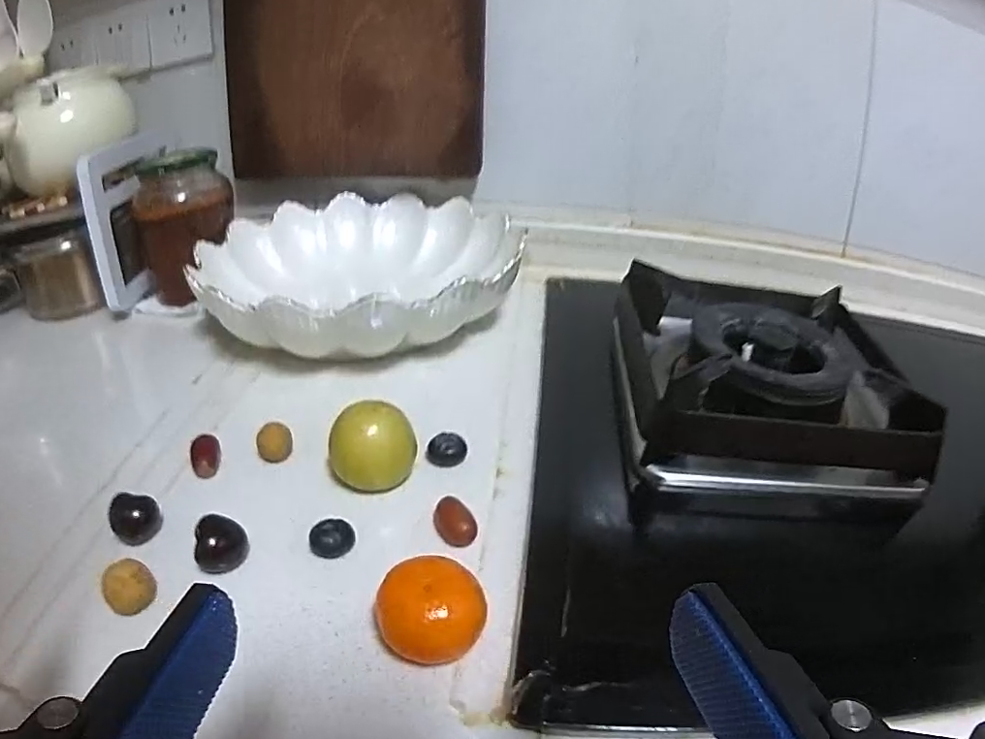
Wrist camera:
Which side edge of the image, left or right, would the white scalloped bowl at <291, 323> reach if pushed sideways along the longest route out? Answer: right
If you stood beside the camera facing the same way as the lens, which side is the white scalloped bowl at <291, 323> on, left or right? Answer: left
